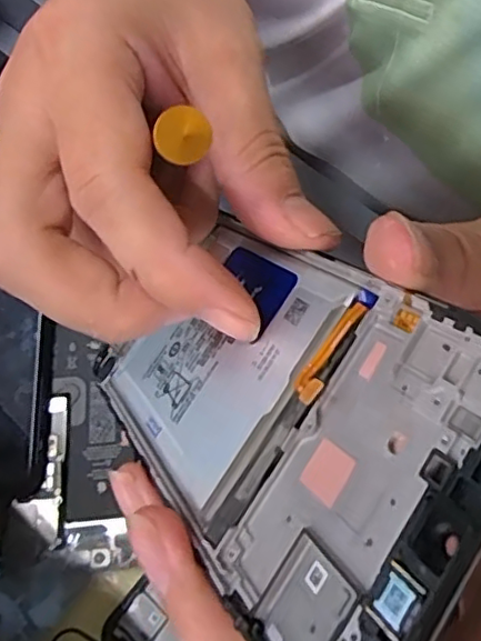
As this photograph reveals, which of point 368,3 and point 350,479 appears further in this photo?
point 368,3

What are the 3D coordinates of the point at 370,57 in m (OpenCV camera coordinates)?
(0.052, -0.105, 0.231)

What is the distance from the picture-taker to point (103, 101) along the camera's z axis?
153mm

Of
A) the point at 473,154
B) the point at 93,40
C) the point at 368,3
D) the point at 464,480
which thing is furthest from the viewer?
the point at 473,154

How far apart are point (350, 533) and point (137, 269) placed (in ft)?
0.245

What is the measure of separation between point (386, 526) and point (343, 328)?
0.042m

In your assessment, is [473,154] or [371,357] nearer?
[371,357]

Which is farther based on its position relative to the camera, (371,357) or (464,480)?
(371,357)

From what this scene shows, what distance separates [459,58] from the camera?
0.203m

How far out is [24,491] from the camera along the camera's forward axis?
36.5 centimetres

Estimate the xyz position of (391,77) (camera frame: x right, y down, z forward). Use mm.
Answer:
(60, -95, 228)

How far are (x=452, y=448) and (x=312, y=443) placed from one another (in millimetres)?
34

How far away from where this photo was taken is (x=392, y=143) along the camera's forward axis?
262 mm

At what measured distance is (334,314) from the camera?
0.148 meters

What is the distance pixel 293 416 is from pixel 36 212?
0.264ft

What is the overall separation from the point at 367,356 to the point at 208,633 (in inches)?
2.50

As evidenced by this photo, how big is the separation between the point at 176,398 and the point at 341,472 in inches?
2.41

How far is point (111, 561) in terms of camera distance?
0.358 metres

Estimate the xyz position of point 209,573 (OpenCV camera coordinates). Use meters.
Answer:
(-0.006, 0.050, 0.142)

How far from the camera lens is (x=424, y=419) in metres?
0.121

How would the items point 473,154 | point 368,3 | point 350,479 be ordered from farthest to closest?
1. point 473,154
2. point 368,3
3. point 350,479

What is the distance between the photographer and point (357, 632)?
0.368 feet

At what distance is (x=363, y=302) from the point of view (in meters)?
0.144
